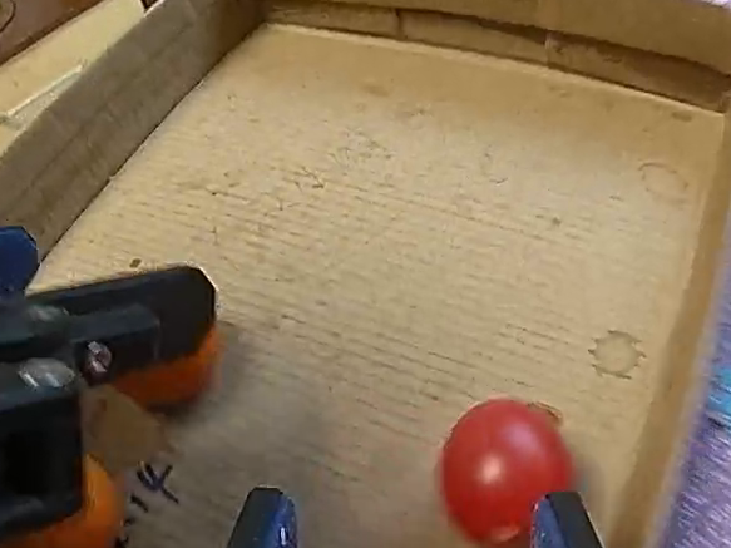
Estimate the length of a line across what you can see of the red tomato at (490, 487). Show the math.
True span ~ 3.2 cm
Opposite edges: (459, 531), (547, 409)
Apparent span = sqrt((547 - 459)**2 + (531 - 409)**2) = 150 px
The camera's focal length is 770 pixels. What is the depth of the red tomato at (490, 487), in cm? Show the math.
Distance = focal length * true span / apparent span = 770 * 3.2 / 150 = 16.4 cm
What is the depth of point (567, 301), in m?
0.204
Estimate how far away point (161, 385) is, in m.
0.187
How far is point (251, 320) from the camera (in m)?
0.211
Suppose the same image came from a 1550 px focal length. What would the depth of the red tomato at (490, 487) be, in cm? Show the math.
Distance = focal length * true span / apparent span = 1550 * 3.2 / 150 = 33.1 cm
